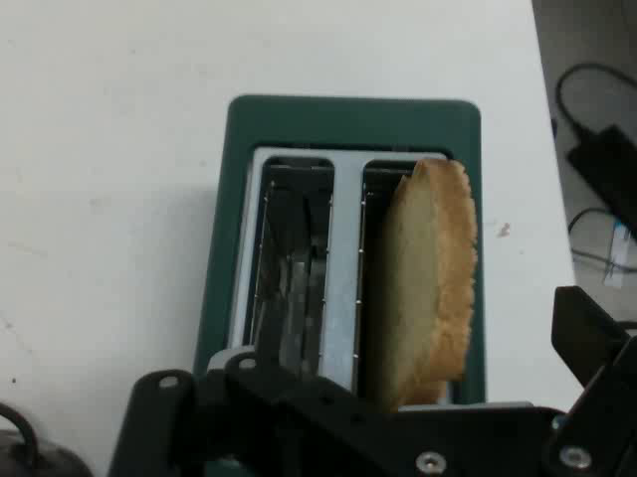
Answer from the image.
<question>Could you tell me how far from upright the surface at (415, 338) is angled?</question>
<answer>11 degrees</answer>
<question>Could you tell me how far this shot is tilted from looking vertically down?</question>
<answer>22 degrees</answer>
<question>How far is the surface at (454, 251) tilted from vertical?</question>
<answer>86 degrees</answer>
